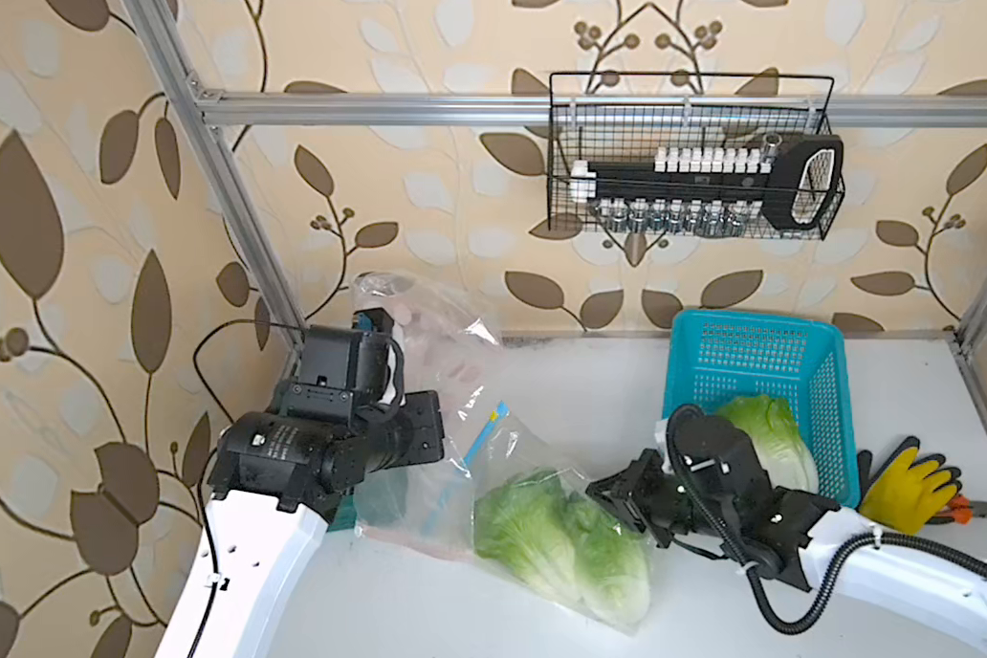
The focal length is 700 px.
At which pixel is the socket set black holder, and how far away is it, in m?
(797, 182), 0.853 m
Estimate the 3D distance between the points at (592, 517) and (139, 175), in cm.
67.9
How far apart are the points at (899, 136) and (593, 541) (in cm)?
70.1
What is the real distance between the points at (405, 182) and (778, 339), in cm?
62.6
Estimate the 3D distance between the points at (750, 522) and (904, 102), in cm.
63.2
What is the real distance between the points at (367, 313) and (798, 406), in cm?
72.6
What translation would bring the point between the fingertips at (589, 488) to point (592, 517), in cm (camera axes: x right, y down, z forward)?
0.3, 3.6, 0.7
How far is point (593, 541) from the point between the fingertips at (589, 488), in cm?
6.2
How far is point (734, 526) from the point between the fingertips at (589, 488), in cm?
22.0
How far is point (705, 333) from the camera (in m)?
1.14
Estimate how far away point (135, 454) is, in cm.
86.3
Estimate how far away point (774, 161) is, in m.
0.83
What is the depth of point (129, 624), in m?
0.84
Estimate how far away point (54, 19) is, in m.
0.73
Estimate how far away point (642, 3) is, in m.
0.85
